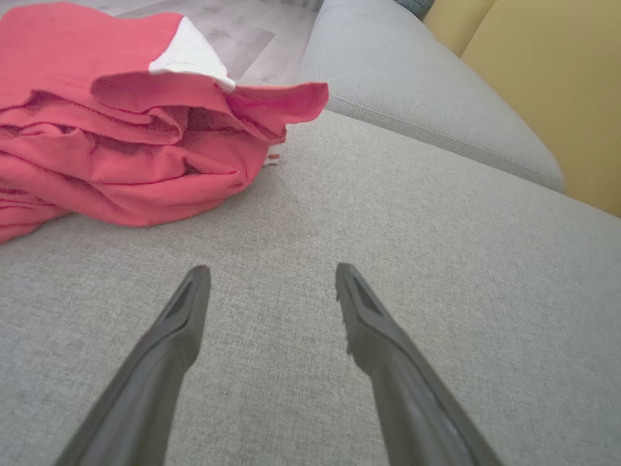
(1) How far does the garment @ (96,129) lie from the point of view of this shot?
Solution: 6.1 inches
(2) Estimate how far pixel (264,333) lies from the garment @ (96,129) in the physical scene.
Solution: 5.5 inches
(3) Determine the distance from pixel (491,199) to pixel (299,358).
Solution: 11.0 inches
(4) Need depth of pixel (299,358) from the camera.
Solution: 6.2 inches
